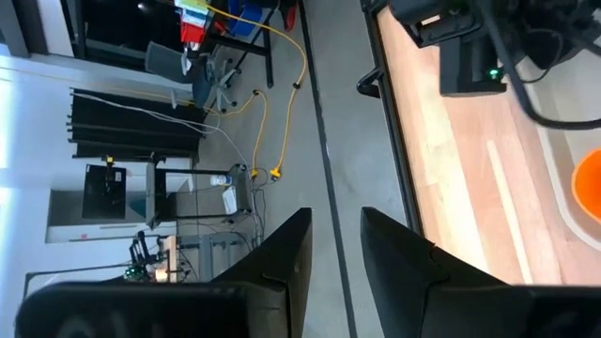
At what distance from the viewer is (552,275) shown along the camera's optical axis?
399 mm

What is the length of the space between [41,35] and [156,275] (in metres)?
3.324

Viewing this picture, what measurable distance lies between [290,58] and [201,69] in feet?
5.291

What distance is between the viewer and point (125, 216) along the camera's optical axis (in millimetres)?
2791

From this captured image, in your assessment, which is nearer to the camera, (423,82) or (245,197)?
(423,82)

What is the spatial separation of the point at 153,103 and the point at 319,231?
356.3cm

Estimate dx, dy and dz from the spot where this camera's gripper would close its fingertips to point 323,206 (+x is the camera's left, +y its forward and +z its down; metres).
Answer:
(-0.141, 2.162, 0.234)

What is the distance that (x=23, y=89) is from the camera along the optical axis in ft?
12.296

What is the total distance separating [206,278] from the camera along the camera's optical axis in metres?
2.973

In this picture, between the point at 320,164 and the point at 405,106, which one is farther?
the point at 320,164

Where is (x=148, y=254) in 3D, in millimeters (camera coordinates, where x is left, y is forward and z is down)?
(1546, 3020, 829)

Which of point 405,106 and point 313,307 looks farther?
point 313,307

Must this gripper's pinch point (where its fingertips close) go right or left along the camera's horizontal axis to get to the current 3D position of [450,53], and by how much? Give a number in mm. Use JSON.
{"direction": "right", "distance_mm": 145}

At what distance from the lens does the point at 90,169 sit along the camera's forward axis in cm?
276.1

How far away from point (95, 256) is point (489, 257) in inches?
171.67

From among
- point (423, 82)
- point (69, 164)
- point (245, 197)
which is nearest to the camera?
point (423, 82)

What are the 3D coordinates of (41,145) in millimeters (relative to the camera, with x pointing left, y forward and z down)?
(3255, 3736, -326)

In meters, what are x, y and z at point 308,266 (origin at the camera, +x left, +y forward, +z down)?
(-0.002, 0.092, 0.028)

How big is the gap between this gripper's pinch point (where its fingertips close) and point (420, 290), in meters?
0.050

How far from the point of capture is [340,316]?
80.62 inches

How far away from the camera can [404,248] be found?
0.075 m

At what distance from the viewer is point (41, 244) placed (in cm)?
347.7

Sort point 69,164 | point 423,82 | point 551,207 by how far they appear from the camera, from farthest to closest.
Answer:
point 69,164
point 423,82
point 551,207

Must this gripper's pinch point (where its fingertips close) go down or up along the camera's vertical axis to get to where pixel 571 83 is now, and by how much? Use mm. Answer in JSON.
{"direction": "up", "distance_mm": 135}

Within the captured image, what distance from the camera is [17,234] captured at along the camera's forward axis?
11.177 feet

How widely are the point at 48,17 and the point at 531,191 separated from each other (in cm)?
499.0

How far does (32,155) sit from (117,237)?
140.4cm
